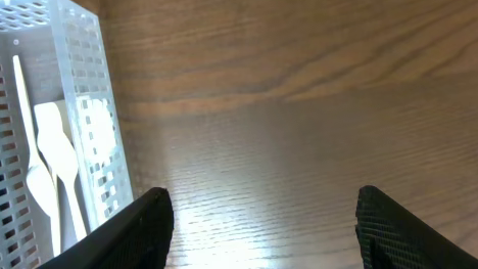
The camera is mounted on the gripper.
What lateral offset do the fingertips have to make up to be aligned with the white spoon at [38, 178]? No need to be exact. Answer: Left by 23 cm.
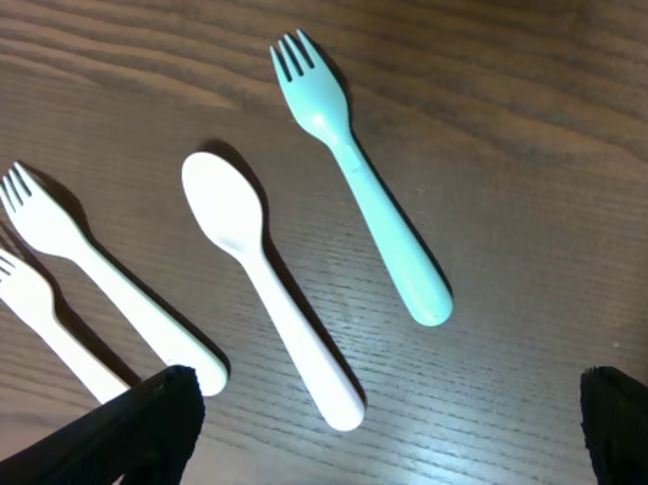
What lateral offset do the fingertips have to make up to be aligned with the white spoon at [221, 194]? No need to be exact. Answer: Left by 8 cm.
